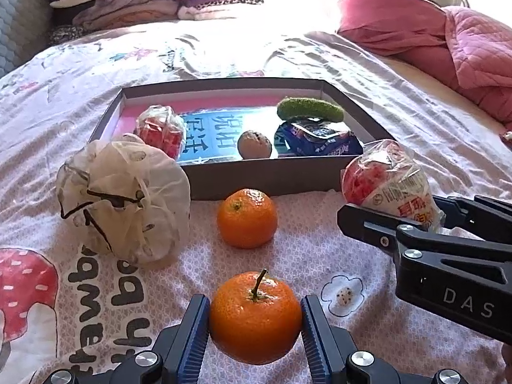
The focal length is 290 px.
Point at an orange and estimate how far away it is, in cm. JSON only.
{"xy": [256, 313], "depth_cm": 10.3}
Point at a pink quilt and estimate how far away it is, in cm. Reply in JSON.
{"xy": [462, 47], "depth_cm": 54.7}
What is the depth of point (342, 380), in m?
0.071
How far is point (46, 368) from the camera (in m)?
0.122
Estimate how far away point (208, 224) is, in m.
0.212
